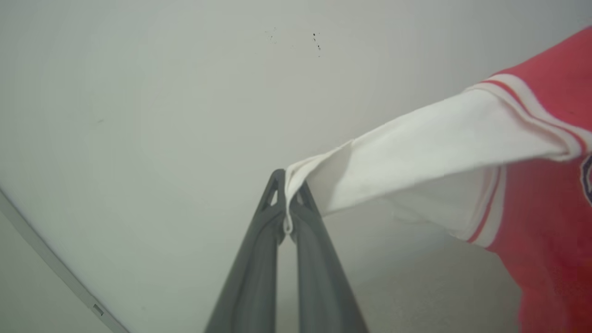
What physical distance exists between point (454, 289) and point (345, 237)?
0.798 feet

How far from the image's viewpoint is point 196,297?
627 millimetres

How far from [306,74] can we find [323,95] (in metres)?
0.06

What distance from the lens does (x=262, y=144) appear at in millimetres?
526

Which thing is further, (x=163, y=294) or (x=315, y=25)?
(x=163, y=294)

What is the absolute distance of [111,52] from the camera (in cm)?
45.4

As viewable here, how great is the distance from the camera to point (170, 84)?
0.48m

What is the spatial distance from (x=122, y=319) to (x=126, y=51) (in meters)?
0.73

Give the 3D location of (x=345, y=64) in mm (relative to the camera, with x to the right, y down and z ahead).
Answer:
(111, -208, 493)

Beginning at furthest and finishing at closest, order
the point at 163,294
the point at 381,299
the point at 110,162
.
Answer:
the point at 163,294 → the point at 110,162 → the point at 381,299

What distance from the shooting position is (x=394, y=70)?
0.50 metres

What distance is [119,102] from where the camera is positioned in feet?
1.58

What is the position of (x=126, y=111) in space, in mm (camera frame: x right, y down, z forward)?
(-369, -107, 488)

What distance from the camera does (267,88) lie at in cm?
49.6

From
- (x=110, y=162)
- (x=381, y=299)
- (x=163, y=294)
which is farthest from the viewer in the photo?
(x=163, y=294)

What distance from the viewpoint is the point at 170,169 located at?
52.9cm

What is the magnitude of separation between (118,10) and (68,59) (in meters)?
0.15

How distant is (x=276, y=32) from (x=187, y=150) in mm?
328

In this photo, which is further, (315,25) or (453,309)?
(315,25)

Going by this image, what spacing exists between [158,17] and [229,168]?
1.129 feet

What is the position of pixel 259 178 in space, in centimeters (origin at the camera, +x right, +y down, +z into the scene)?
(-8.4, 4.5, 54.6)

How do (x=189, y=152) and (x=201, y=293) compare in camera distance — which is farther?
(x=201, y=293)

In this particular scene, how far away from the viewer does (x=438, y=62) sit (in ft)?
1.64
